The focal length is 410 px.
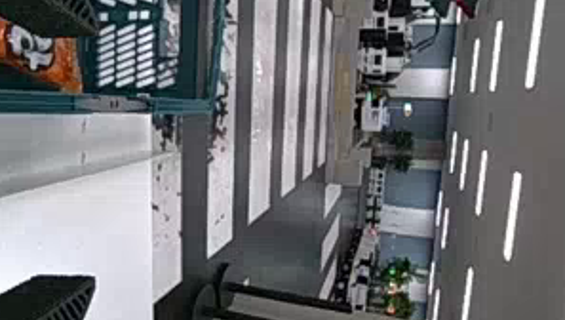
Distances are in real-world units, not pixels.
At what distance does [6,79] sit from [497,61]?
28.527 ft

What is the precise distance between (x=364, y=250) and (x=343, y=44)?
6.526 m

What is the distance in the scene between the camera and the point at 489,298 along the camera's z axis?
6.710 meters

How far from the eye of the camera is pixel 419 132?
1445.8cm

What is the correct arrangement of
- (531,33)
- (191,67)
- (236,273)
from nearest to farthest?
1. (191,67)
2. (236,273)
3. (531,33)

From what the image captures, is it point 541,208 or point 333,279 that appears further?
point 333,279

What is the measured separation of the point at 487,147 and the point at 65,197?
856.4 centimetres

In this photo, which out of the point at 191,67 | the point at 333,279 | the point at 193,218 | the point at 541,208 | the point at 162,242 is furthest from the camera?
the point at 333,279

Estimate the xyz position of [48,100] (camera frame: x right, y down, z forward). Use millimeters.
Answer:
(-128, -33, 215)

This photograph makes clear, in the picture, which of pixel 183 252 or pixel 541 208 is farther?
pixel 541 208

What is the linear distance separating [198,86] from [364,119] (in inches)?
353.66

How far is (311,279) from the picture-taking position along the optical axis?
638.4cm

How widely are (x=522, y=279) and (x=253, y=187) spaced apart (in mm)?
3977

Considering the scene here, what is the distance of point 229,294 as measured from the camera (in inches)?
116.16

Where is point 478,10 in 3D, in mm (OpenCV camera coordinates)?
(4622, -3553, 10072)

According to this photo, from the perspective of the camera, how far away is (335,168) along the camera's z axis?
6822mm

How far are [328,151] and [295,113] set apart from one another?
94.73 inches

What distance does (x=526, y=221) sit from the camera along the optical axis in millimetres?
5403

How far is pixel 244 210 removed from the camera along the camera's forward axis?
126.07 inches

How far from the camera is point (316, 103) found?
551.3 cm

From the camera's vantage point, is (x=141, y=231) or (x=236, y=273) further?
(x=236, y=273)

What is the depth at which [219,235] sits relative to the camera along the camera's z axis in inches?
109.52

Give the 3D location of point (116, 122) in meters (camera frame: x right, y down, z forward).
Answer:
(-0.214, -0.048, 0.516)
